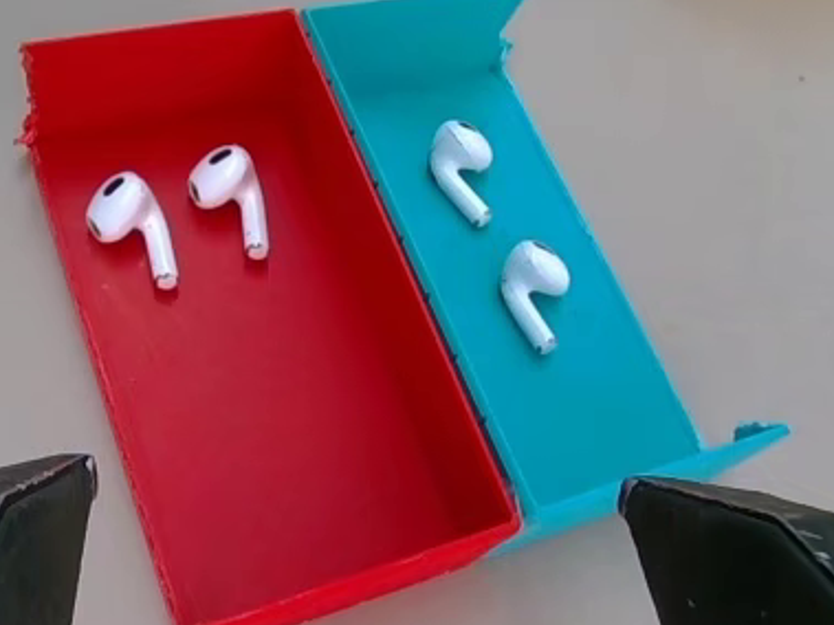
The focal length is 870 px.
From the image, the width of the red tray @ 315,474 is estimated at eighty-four millimetres.
The camera's distance to the blue tray @ 584,419 comes out to two hundred forty-six millimetres.
